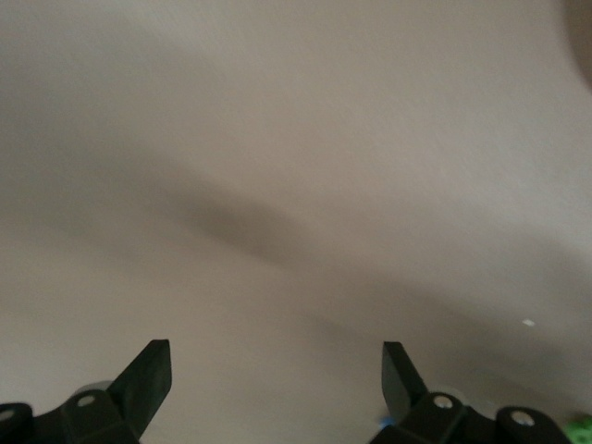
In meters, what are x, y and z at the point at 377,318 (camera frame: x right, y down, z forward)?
(0.058, 0.068, 0.264)

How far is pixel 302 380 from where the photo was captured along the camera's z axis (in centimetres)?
27.9

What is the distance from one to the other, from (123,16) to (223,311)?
0.196 m

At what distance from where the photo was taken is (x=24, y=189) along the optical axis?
0.760 ft

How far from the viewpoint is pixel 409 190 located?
0.771ft

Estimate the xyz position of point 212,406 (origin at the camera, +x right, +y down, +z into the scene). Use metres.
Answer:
(-0.069, 0.144, 0.285)

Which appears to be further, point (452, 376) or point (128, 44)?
point (452, 376)

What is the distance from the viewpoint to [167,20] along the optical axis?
0.204 meters

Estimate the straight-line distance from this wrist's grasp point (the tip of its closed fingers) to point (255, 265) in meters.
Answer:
0.094

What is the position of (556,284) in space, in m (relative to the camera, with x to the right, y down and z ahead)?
(0.186, 0.042, 0.256)

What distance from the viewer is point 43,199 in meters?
0.234

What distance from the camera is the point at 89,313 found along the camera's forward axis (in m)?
0.258

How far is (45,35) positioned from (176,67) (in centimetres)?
7.5

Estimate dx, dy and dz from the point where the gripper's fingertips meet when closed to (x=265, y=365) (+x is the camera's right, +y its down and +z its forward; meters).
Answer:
(-0.015, 0.045, 0.110)

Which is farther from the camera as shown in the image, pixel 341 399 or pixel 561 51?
pixel 341 399

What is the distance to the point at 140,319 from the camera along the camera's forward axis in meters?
0.261

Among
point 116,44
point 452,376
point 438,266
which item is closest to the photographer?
point 116,44

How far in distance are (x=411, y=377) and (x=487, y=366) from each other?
0.660ft

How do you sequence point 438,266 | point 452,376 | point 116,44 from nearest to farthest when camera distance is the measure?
1. point 116,44
2. point 438,266
3. point 452,376

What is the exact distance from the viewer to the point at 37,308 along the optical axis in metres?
0.257

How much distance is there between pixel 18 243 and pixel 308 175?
20.3 centimetres

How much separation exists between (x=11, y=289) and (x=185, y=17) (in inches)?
8.72

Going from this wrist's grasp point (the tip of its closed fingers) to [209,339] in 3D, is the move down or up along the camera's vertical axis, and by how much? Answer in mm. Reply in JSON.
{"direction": "down", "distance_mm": 23}

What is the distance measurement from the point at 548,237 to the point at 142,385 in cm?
26.2

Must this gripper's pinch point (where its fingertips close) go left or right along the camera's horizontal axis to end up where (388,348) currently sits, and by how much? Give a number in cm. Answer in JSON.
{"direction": "right", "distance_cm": 4.5}

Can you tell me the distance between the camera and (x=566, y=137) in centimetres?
22.5

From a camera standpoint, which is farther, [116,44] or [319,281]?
[319,281]
